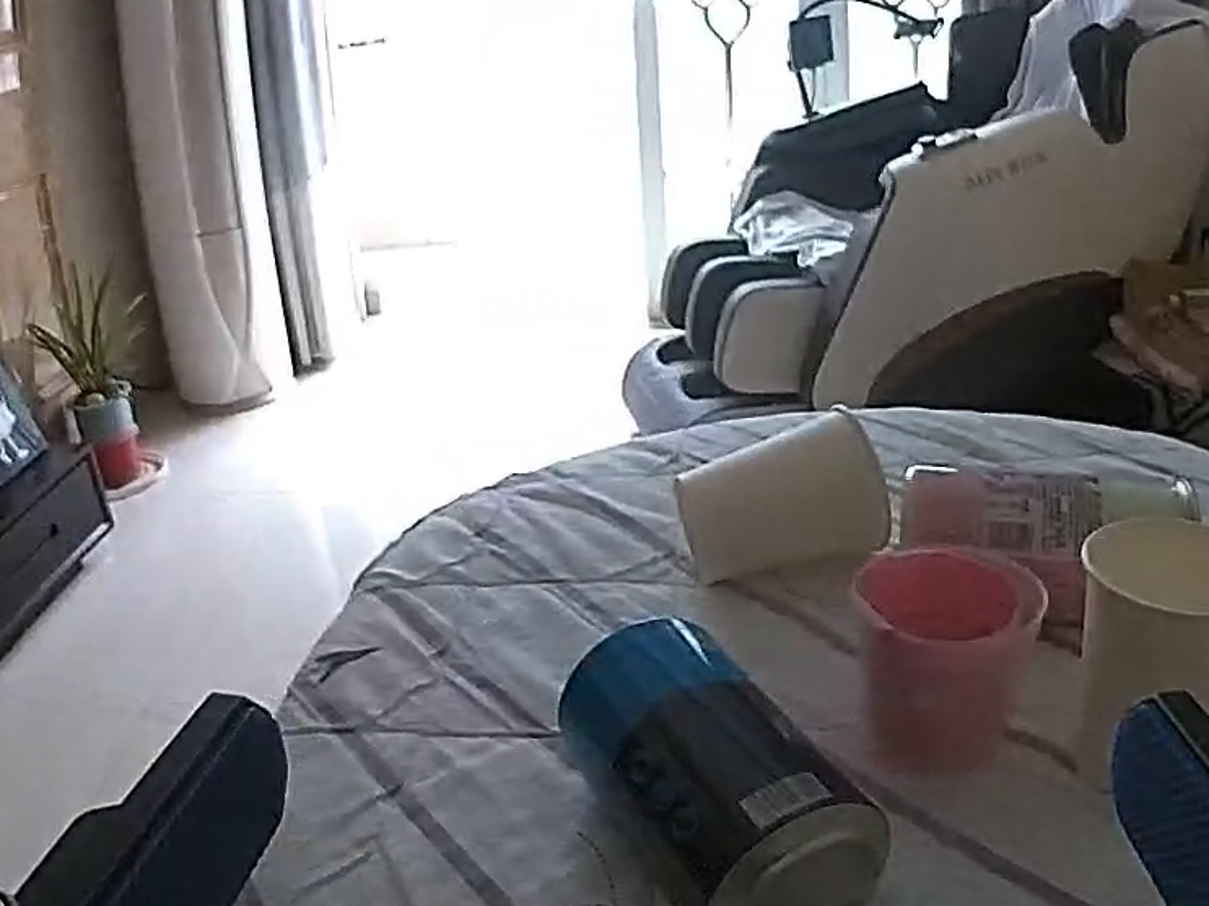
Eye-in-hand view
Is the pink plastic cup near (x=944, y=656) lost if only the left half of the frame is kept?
yes
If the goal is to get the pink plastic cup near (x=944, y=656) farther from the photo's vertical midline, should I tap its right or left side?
left
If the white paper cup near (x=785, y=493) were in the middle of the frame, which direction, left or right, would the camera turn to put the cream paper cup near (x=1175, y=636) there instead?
right
